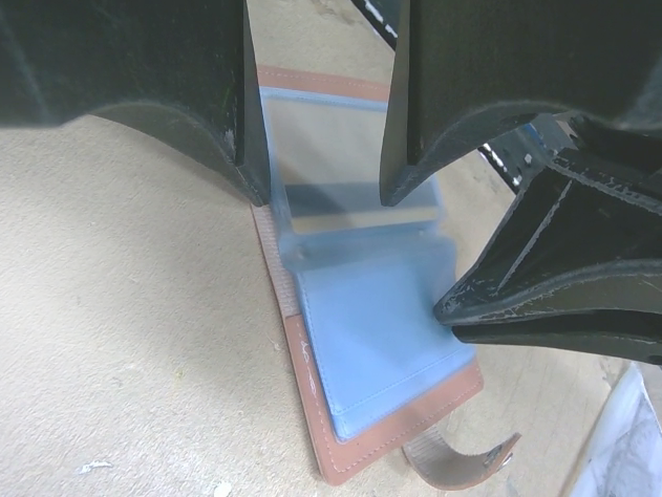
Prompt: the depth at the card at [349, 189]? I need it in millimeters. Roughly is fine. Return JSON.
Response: {"estimate_mm": 179}

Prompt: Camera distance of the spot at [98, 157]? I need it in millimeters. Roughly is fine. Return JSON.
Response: {"estimate_mm": 122}

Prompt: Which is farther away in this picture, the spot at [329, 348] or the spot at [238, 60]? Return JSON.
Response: {"estimate": "spot at [329, 348]"}

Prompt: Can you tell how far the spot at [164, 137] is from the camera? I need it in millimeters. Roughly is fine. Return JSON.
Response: {"estimate_mm": 84}

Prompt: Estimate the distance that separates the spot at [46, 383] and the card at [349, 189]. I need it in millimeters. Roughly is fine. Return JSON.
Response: {"estimate_mm": 126}

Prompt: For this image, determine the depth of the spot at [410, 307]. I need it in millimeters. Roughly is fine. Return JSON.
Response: {"estimate_mm": 182}

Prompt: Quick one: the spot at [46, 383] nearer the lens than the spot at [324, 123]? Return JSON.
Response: {"estimate": true}

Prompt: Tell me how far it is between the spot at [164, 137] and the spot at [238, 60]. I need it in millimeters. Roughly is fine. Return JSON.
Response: {"estimate_mm": 26}

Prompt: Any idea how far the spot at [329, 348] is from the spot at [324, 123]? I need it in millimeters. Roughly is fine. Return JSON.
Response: {"estimate_mm": 97}

